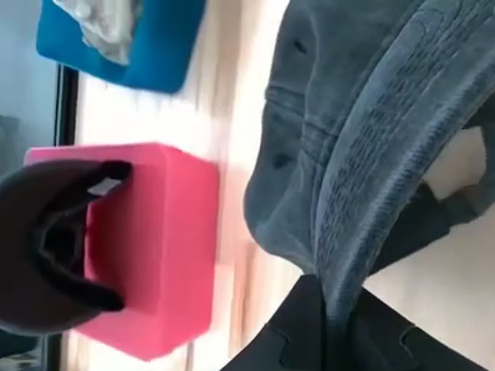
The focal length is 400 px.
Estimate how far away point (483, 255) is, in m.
0.26
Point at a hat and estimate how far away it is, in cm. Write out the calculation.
Location: (29, 290)
Edge pixels: (39, 334), (44, 162)
Size in pixels = sqrt((44 - 39)**2 + (334 - 162)**2) = 172 px
True size ~ 17.0 cm
Depth = focal length * true size / size in pixels = 400 * 17.0 / 172 = 39.5 cm
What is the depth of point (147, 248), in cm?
36.6
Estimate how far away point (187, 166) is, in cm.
36.4
